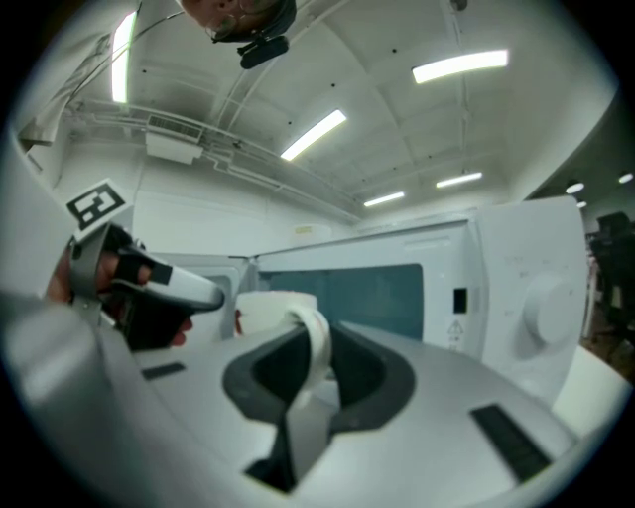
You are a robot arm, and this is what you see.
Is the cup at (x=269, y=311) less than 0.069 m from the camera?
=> no
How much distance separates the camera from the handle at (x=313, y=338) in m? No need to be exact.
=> It's 0.1 m away.
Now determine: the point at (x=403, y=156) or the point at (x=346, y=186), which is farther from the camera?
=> Farther: the point at (x=346, y=186)
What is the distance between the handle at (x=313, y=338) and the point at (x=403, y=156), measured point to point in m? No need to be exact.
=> About 4.7 m apart.
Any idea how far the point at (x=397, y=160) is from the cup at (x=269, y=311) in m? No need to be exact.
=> Close to 4.8 m.
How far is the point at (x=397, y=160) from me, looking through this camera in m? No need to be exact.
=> Approximately 3.5 m.
